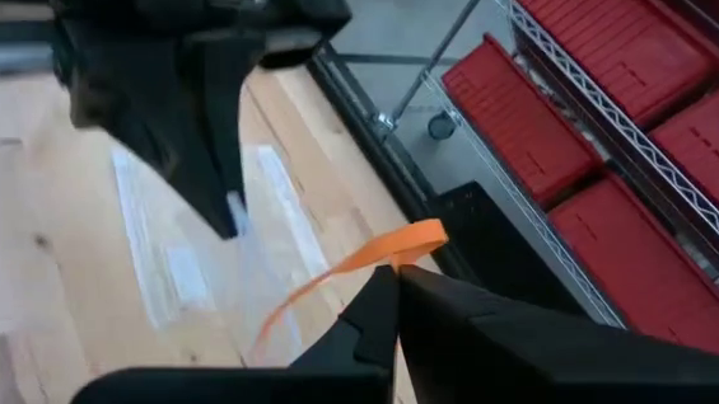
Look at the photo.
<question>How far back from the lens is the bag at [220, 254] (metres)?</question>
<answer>0.335 metres</answer>
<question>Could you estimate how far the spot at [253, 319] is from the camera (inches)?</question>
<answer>12.4 inches</answer>
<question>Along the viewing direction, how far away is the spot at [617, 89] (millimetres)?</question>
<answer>1017 millimetres</answer>
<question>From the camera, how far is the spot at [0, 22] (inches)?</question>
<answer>5.5 inches</answer>
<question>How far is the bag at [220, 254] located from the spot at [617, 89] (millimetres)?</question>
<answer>1063 millimetres</answer>
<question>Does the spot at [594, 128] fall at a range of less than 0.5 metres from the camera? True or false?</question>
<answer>false</answer>
